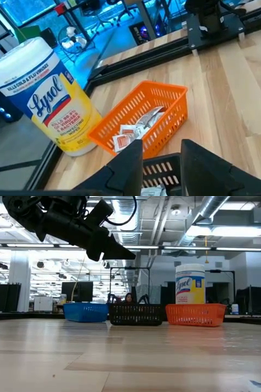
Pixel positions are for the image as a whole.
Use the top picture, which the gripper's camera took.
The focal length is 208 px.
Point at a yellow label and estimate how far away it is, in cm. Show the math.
Position in the image: (47, 93)
Endpoints: (27, 72), (83, 147)
Apparent size = √((83 − 27)² + (147 − 72)²) = 94 px
Actual size ≈ 16.6 cm
Depth = focal length × actual size / apparent size = 208 × 16.6 / 94 = 36.7 cm
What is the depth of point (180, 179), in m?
0.266
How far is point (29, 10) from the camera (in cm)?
431.4
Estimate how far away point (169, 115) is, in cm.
32.1
